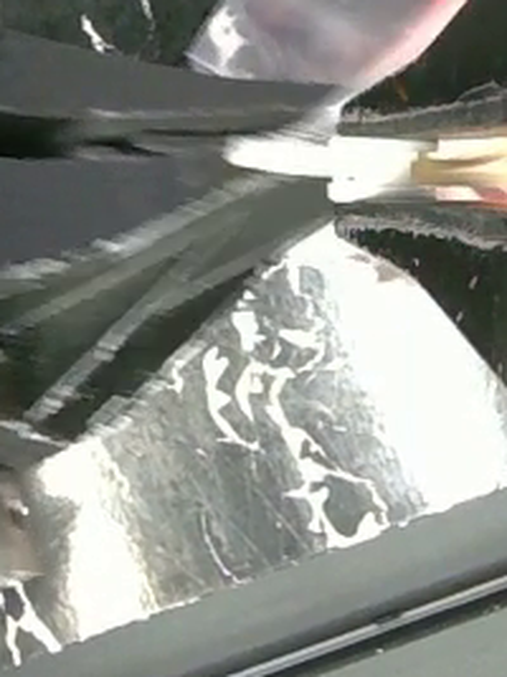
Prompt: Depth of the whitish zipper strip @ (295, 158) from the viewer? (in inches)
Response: 5.7

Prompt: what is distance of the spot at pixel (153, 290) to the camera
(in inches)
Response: 6.2

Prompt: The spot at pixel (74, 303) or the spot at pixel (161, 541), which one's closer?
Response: spot at pixel (74, 303)

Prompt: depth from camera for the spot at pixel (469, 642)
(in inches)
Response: 15.3

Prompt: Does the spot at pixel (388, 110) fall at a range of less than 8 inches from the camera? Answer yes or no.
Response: Yes

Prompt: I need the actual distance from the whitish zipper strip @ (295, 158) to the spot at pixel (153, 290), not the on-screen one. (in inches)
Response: 1.3

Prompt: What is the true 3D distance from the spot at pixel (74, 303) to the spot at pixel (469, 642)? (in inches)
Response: 11.0

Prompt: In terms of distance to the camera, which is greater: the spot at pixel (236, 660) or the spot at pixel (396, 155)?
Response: spot at pixel (236, 660)

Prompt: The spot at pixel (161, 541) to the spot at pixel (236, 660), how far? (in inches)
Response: 2.1

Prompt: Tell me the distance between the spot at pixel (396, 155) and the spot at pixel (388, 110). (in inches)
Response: 0.9

